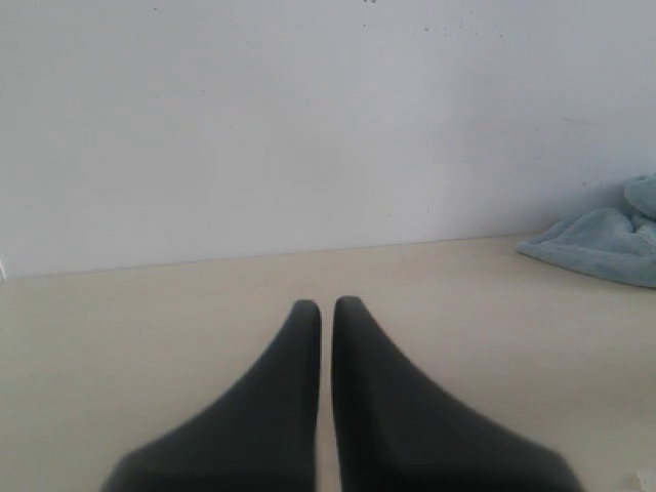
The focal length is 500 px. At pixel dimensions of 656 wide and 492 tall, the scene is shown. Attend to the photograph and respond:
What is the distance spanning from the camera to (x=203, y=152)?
2.138ft

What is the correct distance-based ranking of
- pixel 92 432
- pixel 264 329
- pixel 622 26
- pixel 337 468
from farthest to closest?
pixel 622 26
pixel 264 329
pixel 92 432
pixel 337 468

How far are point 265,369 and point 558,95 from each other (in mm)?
672

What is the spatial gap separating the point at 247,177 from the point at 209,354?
0.253m

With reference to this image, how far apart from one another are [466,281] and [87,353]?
42.0 centimetres

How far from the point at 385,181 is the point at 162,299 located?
32.3 centimetres

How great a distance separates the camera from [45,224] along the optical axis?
67.6 centimetres

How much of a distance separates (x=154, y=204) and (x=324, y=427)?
1.338 feet

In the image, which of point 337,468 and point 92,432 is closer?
point 337,468

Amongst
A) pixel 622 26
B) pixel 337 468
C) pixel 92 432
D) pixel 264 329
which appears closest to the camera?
pixel 337 468

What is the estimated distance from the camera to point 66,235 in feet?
2.241

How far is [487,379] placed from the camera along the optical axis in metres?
0.429

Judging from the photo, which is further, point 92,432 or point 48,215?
point 48,215

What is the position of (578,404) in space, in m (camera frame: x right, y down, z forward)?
(0.195, 0.140, 0.394)

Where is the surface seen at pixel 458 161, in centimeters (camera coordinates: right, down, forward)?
(17.7, -8.2, 67.4)

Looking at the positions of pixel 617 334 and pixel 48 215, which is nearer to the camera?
pixel 617 334

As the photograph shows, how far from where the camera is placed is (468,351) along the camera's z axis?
46.7cm

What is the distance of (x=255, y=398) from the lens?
0.240 feet

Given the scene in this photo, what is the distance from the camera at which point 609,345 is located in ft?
1.505

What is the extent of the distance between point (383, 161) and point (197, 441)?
0.625 m

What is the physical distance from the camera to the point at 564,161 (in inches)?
26.85

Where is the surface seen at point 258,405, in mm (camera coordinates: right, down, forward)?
(-9, 25, 71)

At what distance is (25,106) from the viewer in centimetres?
61.9
